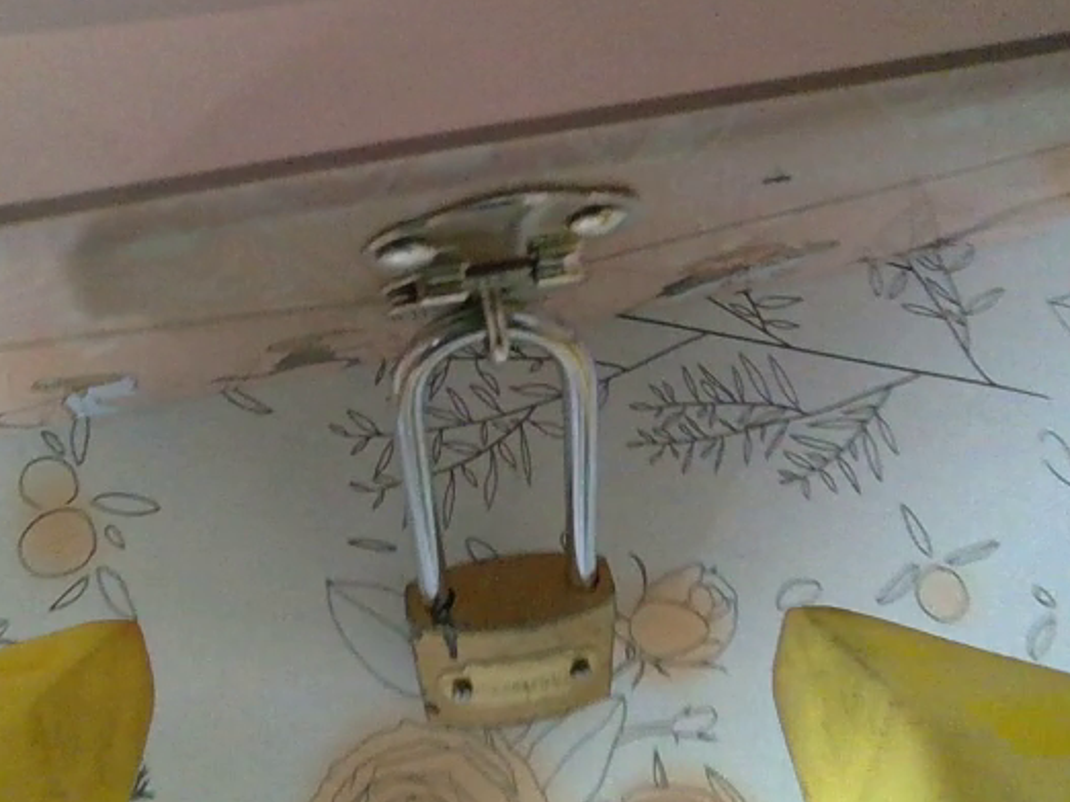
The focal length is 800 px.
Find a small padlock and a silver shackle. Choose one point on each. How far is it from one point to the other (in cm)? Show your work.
Small padlock: pixel (511, 628), depth ≈ 10.9 cm
Silver shackle: pixel (470, 329), depth ≈ 8.5 cm
Offset in the image plane ≈ 4.0 cm
Depth offset = 10.9 - 8.5 = 2.4 cm
Total distance = √(offset in the image plane² + depth offset²) = √(4.0² + 2.4²) = 4.7 cm
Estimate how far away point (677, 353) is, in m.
0.14
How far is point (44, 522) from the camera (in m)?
0.13
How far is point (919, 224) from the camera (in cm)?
11.1
